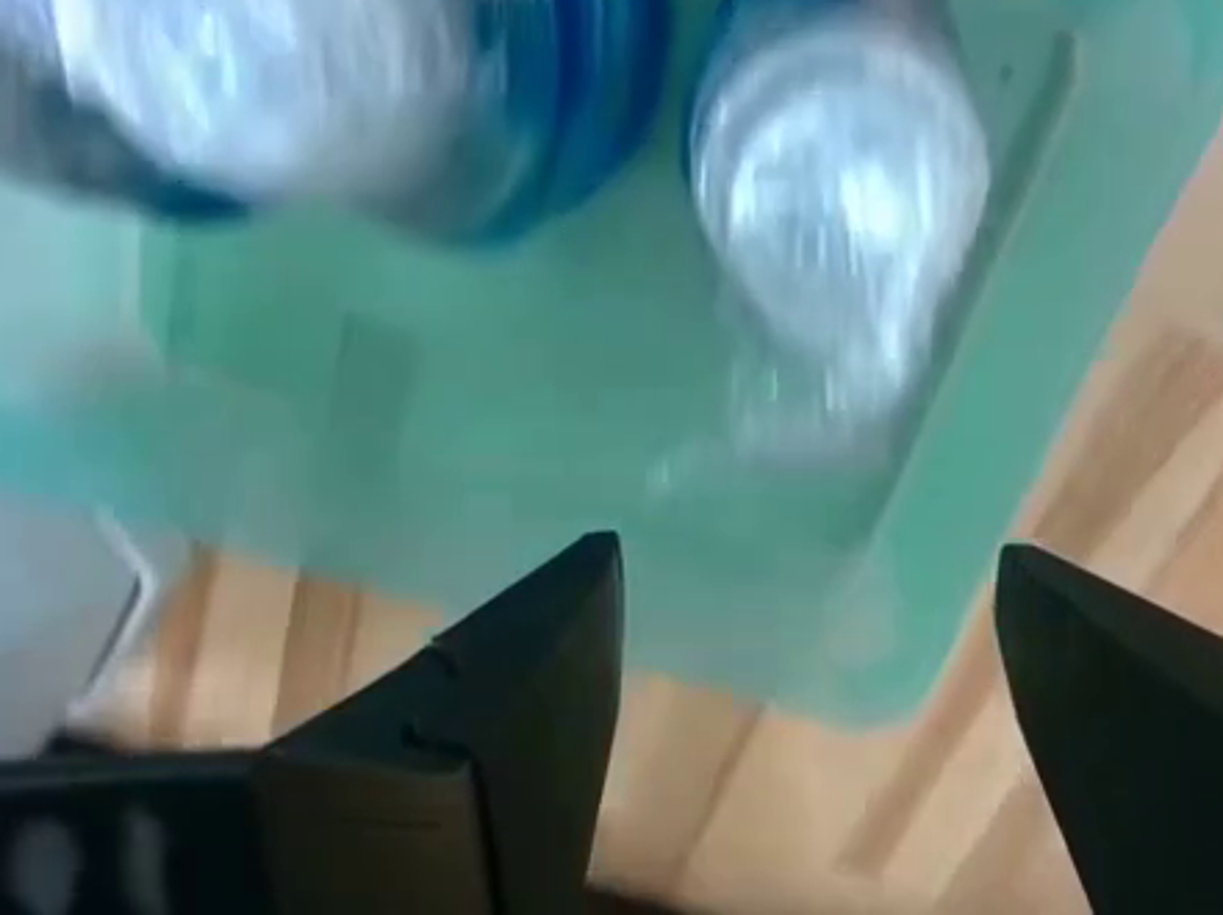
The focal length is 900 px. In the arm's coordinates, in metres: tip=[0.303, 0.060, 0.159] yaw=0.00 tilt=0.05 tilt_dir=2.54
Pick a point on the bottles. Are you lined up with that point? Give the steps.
Bottles: pixel (838, 181)
Going straight down, the gripper lands at: (800, 310)
Offset right in the picture ≈ 0.001 m
Offset up in the picture ≈ 0.046 m
Picture right, in the arm's axes = (cos(yaw), sin(yaw)) = (cos(0.00), sin(0.00)) = (1.000, 0.000)
Picture up, in the arm's axes = (-sin(yaw), cos(yaw)) = (0.000, 1.000)
Move = offset right * picture right + offset up * picture up = 0.001 * (1.000, 0.000) + 0.046 * (0.000, 1.000) = (0.001, 0.046) m
Target = tip + move = (0.303, 0.060) + (0.001, 0.046) = (0.304, 0.106) m
Distance to move = sqrt(0.001^2 + 0.046^2) = 0.046 m
Lined up (within 0.02 m)? 0.046 >= 0.02, so no
